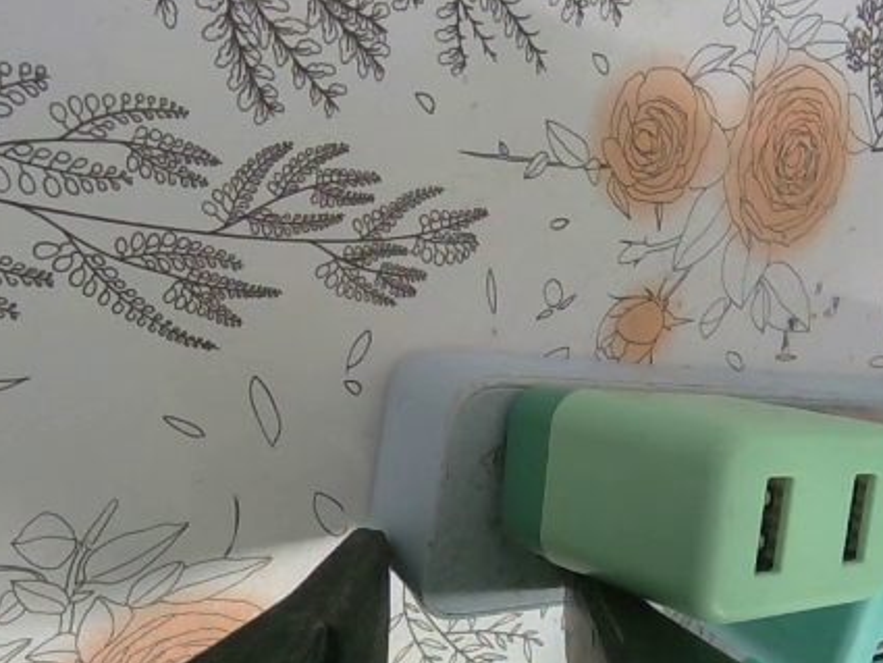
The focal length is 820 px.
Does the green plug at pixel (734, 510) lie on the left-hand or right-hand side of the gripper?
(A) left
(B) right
(B)

